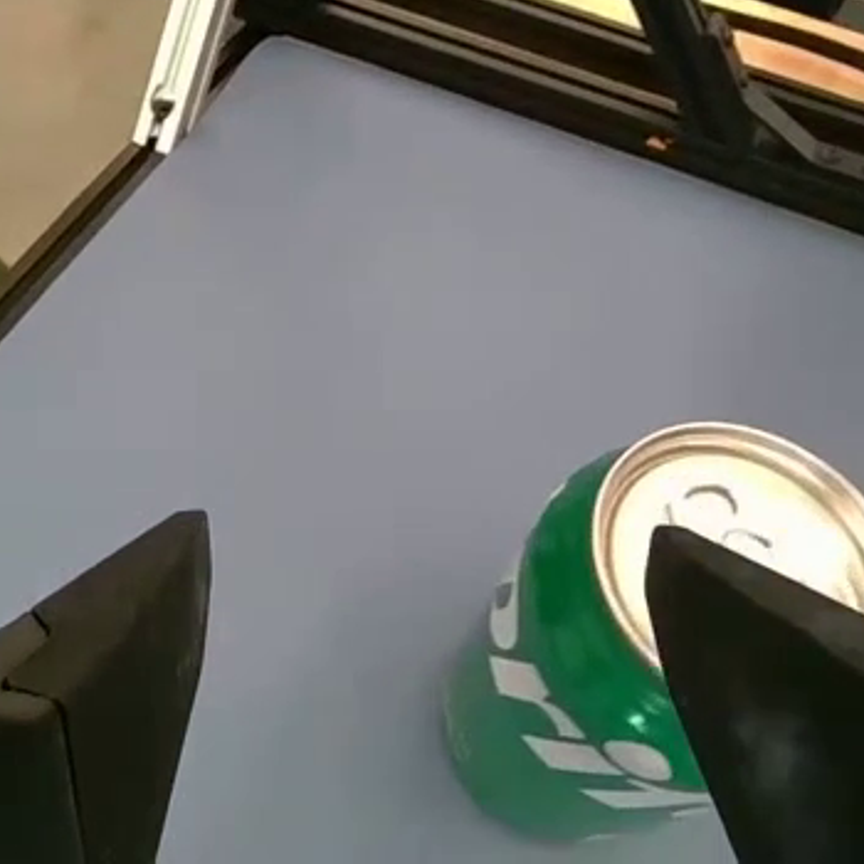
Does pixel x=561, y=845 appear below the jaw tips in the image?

Yes.

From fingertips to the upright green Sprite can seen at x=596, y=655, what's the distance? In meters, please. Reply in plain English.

0.043m from the fingertips.

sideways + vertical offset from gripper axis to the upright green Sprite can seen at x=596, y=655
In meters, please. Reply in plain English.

Shift 0.029m to the right and 0.028m down.

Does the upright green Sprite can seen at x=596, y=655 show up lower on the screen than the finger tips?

Yes.

